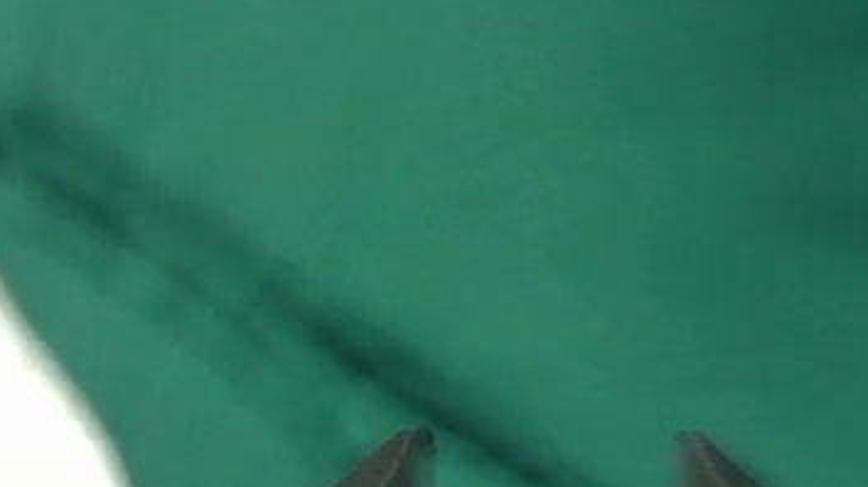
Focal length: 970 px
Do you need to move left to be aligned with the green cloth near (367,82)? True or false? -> True.
